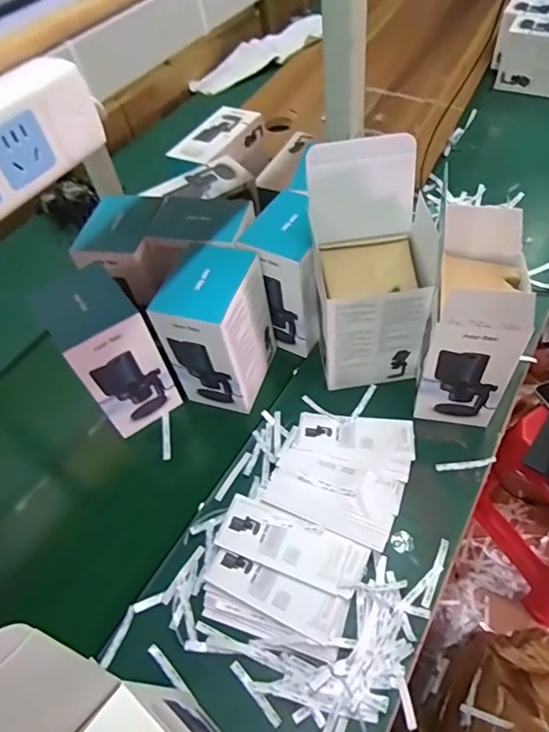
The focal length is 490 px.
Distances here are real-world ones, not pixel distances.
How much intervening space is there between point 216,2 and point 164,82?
1438mm

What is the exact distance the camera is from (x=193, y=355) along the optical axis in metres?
0.761

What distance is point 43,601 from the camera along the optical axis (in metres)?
1.170

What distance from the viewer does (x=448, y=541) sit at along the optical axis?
66.6 cm

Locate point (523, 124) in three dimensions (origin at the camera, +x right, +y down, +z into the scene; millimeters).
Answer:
(686, -663, 1327)

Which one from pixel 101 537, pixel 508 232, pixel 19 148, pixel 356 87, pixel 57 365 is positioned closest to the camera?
pixel 19 148

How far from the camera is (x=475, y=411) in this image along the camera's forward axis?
29.34 inches

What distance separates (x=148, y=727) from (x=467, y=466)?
542 mm

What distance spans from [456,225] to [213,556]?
22.75 inches

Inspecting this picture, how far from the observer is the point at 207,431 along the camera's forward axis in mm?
1191

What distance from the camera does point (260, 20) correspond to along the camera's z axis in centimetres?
190.9

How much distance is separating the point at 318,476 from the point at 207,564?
197mm

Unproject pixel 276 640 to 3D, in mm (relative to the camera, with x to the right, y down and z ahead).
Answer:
(3, 346, 623)

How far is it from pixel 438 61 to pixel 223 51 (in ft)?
2.467

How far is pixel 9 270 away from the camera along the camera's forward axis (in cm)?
124.9

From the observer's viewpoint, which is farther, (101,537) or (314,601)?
(101,537)

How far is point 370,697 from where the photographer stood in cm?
57.6

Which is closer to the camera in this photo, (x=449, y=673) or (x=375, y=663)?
(x=375, y=663)

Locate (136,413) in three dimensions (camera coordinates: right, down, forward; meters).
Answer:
(-0.229, 0.080, 0.830)

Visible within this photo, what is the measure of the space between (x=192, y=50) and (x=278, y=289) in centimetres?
131.6

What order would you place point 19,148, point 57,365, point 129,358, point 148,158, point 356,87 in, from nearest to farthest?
point 19,148 → point 356,87 → point 129,358 → point 57,365 → point 148,158

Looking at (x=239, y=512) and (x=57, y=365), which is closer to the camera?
(x=239, y=512)

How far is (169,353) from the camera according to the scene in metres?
0.769
